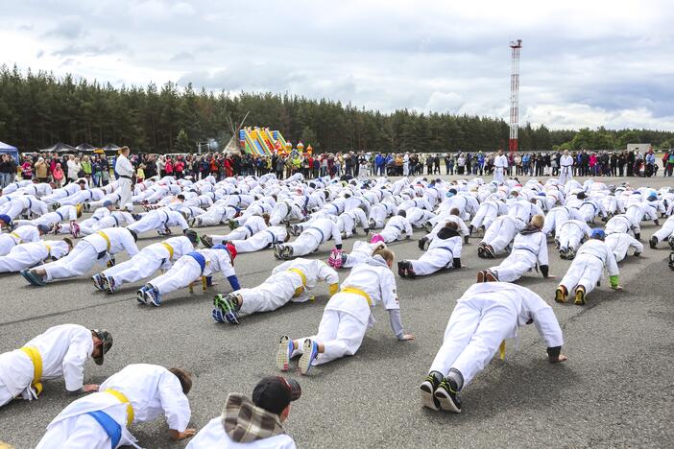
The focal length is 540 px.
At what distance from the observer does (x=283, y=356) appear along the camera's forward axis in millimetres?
5707

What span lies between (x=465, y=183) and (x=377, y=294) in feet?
57.5

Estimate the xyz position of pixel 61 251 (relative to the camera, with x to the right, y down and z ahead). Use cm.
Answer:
(-555, 55, 1098)

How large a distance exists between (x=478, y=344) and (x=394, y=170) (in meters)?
36.9

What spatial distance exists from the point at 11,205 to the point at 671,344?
17.7 metres

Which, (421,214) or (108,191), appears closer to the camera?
(421,214)

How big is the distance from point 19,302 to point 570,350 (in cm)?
813

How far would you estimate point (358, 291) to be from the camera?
6348mm

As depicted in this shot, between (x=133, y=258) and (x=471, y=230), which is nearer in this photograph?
(x=133, y=258)

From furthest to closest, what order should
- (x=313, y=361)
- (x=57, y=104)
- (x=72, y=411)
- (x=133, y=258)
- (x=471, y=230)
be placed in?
1. (x=57, y=104)
2. (x=471, y=230)
3. (x=133, y=258)
4. (x=313, y=361)
5. (x=72, y=411)

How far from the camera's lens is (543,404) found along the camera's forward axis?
16.4 ft

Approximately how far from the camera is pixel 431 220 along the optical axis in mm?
15656

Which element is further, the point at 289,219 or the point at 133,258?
the point at 289,219

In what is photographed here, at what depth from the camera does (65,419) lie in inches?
146

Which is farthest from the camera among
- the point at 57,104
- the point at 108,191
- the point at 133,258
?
the point at 57,104

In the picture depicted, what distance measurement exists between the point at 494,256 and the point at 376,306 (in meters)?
4.63

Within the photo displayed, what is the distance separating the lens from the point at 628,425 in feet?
15.0

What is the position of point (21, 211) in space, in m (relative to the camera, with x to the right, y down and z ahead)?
(-9.96, -0.41, 17.17)

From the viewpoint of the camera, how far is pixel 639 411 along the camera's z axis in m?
4.83

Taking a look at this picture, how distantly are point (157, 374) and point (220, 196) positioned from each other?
17767 mm

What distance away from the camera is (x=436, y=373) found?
491 centimetres

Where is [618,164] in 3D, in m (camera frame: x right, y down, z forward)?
(18.21, -3.88, 35.16)

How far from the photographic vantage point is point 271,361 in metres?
6.09
